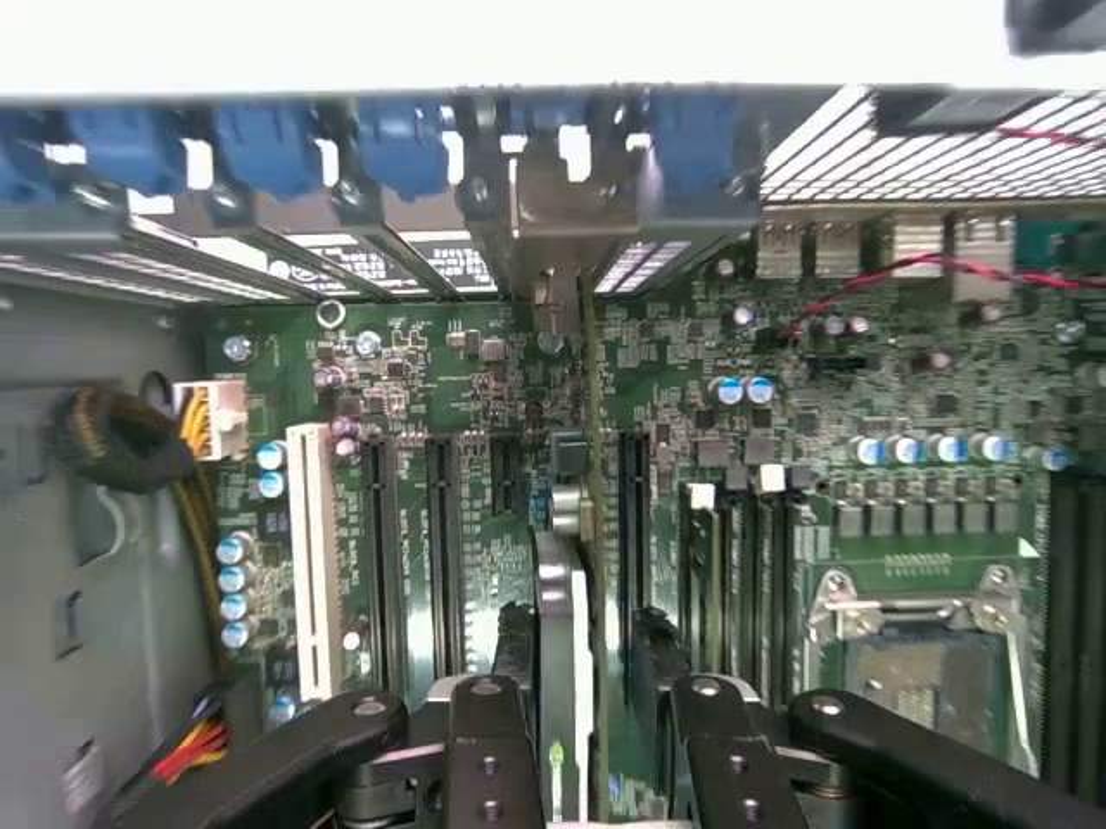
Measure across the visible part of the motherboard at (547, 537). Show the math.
Real span ≈ 27.1 cm
Opposite edges: (221, 575), (1049, 481)
Apparent span = sqrt((1049 - 221)^2 + (575 - 481)^2) = 833 px
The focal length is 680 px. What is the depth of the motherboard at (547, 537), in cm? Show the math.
Distance = focal length * real span / apparent span = 680 * 27.1 / 833 = 22.1 cm
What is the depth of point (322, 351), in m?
0.217
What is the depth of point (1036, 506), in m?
0.224
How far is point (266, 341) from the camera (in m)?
0.217
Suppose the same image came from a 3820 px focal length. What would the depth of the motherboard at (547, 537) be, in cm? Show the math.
Distance = focal length * real span / apparent span = 3820 * 27.1 / 833 = 124.3 cm
